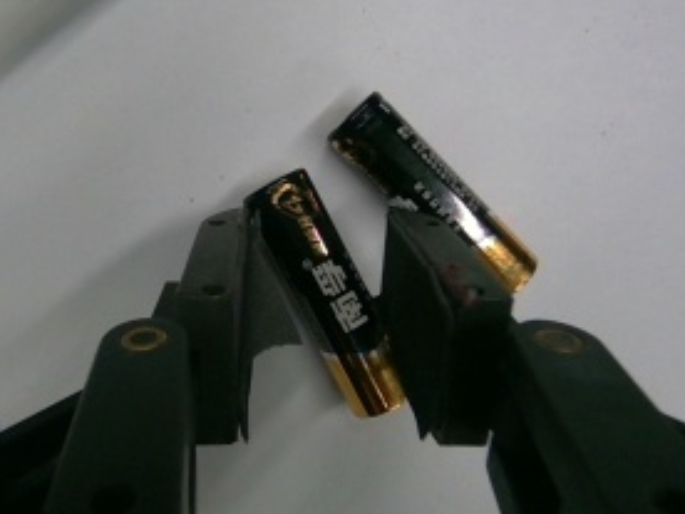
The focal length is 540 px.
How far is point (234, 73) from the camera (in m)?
0.114
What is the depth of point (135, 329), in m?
0.067
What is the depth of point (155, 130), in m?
0.110
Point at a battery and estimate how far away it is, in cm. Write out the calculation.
Pixel: (376, 140)
Edges: (349, 114), (521, 286)
Size in pixels = √((521 - 349)² + (286 - 114)²) = 243 px
Real size ≈ 4.9 cm
Depth = focal length · real size / size in pixels = 540 · 4.9 / 243 = 10.9 cm
